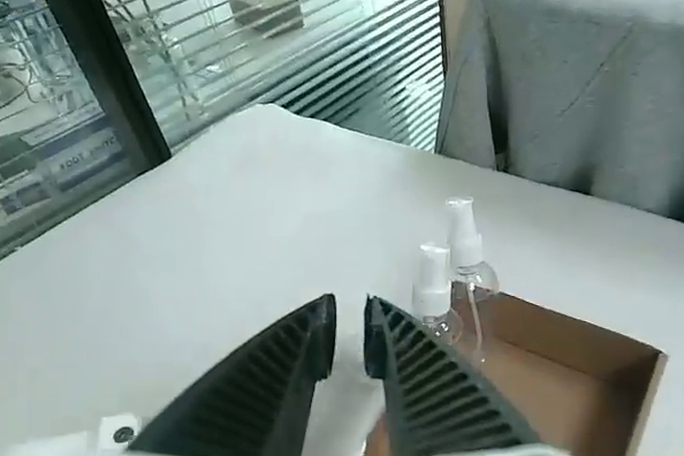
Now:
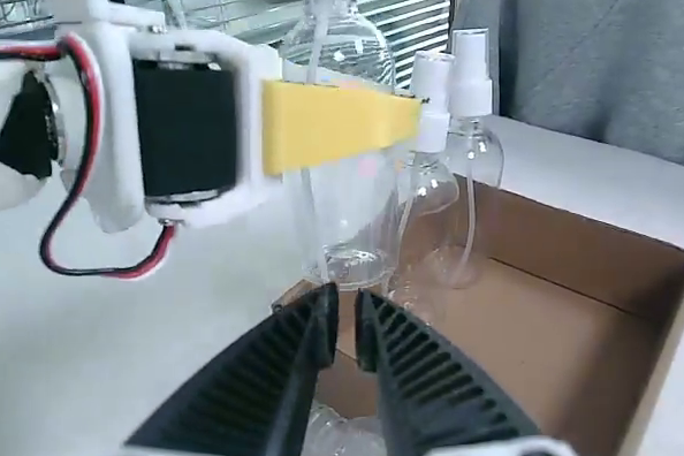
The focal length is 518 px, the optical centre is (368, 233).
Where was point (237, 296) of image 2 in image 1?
hidden
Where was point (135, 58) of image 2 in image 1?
hidden
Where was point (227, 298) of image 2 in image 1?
hidden
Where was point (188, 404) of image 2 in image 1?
on the gripper
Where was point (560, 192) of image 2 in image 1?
[550, 259]
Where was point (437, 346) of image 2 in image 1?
on the gripper
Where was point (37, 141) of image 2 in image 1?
moved
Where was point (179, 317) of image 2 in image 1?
hidden
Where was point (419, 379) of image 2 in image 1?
on the gripper
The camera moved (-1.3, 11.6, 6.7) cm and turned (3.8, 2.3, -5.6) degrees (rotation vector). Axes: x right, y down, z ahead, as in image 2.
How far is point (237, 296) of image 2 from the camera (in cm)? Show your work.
In image 1: hidden, so can't triangulate
Depth ~ 34.6 cm
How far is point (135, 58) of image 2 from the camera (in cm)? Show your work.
In image 1: hidden, so can't triangulate
Depth ~ 12.8 cm
